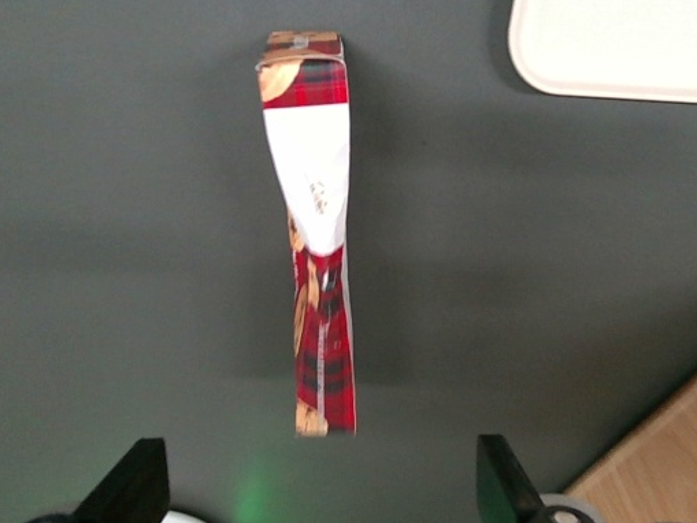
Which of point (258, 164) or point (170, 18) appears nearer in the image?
point (170, 18)

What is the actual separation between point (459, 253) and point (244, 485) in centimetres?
30.8

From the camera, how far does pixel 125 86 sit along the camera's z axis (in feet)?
1.069

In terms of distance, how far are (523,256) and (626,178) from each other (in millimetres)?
83

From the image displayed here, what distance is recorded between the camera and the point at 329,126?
9.66 inches

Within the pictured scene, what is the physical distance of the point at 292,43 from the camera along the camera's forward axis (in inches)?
10.76

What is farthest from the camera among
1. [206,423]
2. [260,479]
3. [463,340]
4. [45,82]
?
[260,479]

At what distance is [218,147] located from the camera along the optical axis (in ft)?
1.126

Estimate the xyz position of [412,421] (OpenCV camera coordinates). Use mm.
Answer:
(56, 138, 455)

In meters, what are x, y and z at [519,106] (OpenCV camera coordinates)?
(0.106, -0.096, 0.326)

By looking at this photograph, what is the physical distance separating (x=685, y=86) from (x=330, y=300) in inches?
9.75

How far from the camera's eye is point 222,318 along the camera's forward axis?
0.408m

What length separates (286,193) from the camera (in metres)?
0.262

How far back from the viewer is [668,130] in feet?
1.083

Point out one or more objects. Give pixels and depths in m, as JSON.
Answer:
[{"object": "tray", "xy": [655, 15], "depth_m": 0.298}, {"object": "box", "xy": [321, 236], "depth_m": 0.269}]

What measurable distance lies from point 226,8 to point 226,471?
391 mm

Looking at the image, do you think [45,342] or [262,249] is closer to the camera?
[262,249]

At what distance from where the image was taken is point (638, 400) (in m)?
0.436
